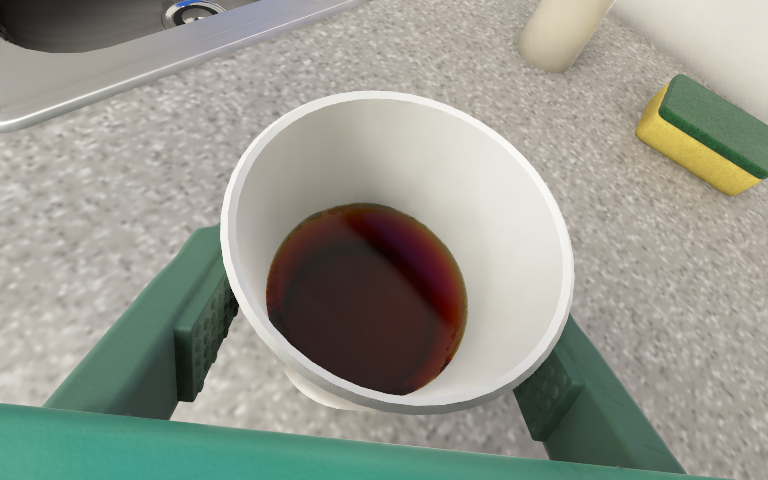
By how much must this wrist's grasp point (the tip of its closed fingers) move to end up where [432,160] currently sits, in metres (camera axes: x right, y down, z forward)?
(0.019, -0.024, -0.023)

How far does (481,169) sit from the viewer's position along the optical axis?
11.5 centimetres

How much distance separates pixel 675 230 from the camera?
276mm

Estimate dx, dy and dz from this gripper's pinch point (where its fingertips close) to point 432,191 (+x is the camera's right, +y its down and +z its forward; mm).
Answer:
(20, -15, -12)

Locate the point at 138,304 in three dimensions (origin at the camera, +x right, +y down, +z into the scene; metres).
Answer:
(-0.048, 0.013, 0.073)

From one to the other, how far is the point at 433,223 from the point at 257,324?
9.0cm

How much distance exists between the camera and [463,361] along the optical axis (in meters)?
0.114

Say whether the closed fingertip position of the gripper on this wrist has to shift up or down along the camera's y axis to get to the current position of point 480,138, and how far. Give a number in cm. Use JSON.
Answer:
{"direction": "up", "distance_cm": 2.7}

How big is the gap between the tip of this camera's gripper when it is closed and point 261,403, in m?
0.096

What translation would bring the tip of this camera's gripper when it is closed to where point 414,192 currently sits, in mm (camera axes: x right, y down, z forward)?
(14, -15, -8)

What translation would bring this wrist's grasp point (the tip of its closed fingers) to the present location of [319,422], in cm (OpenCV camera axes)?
(-2.7, 8.6, 2.4)

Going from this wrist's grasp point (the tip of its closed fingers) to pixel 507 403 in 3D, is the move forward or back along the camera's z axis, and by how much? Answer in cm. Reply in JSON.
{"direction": "forward", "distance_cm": 4.6}

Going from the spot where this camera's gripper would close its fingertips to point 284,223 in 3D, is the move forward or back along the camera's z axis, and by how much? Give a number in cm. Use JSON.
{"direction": "back", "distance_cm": 2.2}

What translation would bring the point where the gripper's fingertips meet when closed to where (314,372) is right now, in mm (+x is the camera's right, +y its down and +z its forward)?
(-10, 26, -79)

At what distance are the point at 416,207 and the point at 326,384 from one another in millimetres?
89

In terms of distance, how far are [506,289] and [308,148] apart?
73 millimetres

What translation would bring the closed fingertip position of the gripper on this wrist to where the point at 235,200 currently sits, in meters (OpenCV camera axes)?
(-0.029, -0.006, -0.066)

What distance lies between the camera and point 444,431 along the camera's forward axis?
0.589ft

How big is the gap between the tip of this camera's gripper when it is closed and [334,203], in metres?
0.021

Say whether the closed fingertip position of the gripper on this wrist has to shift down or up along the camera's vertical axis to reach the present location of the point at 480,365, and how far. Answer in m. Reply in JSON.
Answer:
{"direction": "down", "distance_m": 0.035}
